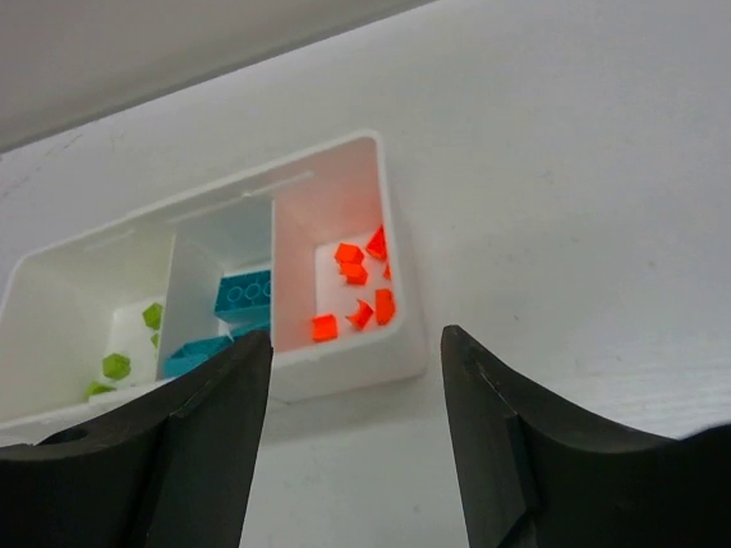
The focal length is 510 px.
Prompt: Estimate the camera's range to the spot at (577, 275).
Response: 31.7 centimeters

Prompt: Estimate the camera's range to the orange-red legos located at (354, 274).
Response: 36.3 centimeters

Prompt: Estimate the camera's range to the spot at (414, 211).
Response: 38.8 centimeters

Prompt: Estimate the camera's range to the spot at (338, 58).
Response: 51.3 centimeters

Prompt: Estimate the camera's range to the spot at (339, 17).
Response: 53.7 centimeters

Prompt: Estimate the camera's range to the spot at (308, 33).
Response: 55.1 centimeters

